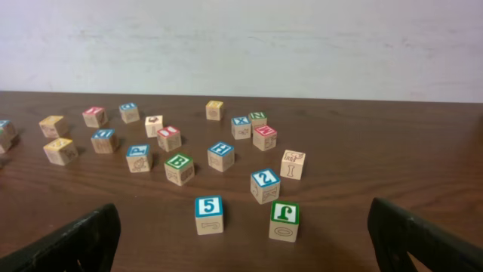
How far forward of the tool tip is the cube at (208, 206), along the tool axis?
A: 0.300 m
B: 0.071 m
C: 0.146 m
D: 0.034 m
C
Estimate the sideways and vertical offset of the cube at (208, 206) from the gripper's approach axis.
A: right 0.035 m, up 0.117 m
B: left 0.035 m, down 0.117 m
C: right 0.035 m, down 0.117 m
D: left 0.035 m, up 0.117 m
B
